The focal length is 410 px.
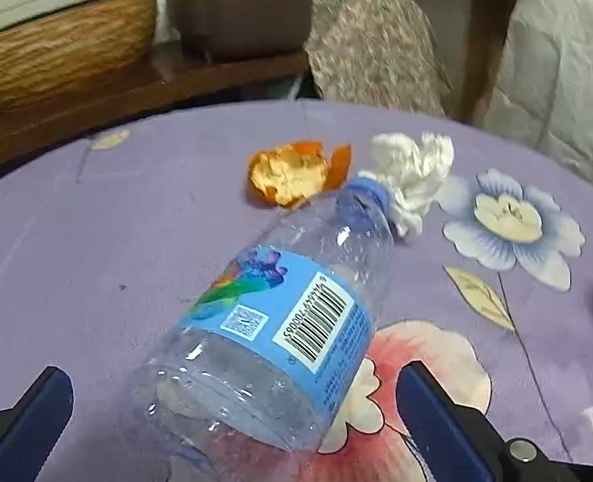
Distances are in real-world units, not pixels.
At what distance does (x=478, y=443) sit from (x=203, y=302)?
102 mm

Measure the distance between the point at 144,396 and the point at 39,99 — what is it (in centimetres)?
59.3

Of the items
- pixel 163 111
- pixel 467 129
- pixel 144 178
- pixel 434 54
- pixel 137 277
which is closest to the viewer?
pixel 137 277

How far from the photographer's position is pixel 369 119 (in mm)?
417

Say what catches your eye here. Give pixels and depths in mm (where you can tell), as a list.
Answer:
- crumpled white tissue [414, 173]: 229 mm
- clear plastic bottle [273, 337]
- woven basin [63, 55]: 471 mm
- purple flowered tablecloth [4, 305]: 210 mm

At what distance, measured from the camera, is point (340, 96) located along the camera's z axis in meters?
0.73

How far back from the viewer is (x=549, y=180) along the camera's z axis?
342 mm

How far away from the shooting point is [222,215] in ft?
0.94

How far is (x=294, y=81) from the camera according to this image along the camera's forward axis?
704 mm

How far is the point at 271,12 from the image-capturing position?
57.0 cm

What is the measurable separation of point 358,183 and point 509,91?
30.00 inches

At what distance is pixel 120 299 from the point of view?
0.22 m

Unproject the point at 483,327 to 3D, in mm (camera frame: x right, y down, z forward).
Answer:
(109, 48, 212)

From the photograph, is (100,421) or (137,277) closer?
(100,421)

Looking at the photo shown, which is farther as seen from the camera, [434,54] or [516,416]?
[434,54]

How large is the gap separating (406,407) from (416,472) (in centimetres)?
7.3

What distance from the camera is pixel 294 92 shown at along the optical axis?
71.7cm

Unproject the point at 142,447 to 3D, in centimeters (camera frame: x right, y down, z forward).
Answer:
(-6.6, 9.3, 15.4)
